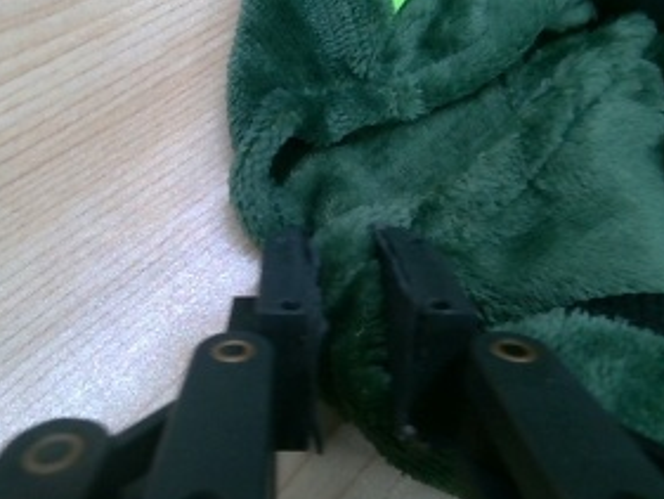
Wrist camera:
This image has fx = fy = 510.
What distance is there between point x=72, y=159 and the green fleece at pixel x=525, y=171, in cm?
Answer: 9.6
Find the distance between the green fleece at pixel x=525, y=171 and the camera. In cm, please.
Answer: 10.2
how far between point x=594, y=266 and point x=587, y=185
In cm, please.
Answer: 1.6
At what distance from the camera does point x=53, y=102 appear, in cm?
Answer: 11.3
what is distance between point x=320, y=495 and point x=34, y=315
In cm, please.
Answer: 6.9
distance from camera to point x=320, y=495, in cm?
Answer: 10.4
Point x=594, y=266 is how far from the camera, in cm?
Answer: 9.2
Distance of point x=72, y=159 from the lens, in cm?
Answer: 11.1
